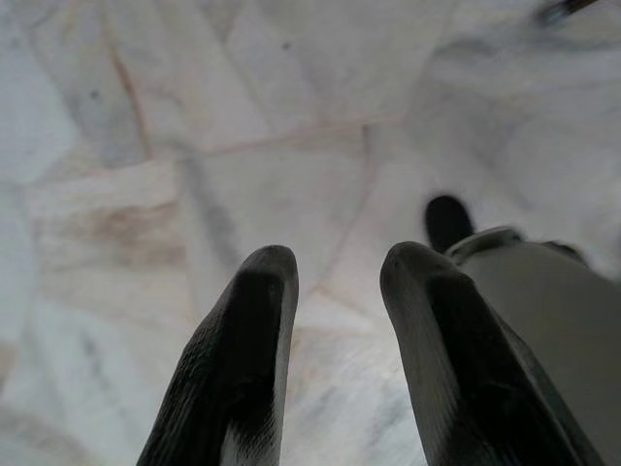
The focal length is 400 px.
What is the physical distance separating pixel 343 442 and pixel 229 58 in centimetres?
68.9

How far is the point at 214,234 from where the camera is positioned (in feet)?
2.285

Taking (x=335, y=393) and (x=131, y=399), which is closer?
(x=335, y=393)

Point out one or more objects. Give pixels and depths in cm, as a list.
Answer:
- pale marble floor (244, 146): 67.1 cm

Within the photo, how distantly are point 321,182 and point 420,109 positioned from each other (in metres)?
0.193

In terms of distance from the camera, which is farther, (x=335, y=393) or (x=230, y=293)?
(x=335, y=393)

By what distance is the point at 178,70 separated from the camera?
686 mm

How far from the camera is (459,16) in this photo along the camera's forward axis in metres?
0.593

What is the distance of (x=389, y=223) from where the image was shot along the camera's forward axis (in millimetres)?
636

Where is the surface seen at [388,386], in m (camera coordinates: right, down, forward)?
(0.127, 0.257, 0.658)

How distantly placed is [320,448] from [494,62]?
0.697 meters

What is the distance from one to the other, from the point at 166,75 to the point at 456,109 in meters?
0.496

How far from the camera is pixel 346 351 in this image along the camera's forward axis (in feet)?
2.185

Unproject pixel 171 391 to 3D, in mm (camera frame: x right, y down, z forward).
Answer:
(-23, 25, 63)

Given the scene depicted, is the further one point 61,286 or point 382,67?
point 61,286

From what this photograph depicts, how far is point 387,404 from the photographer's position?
26.02 inches

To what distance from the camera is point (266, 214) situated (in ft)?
2.211

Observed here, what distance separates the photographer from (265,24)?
2.124 feet
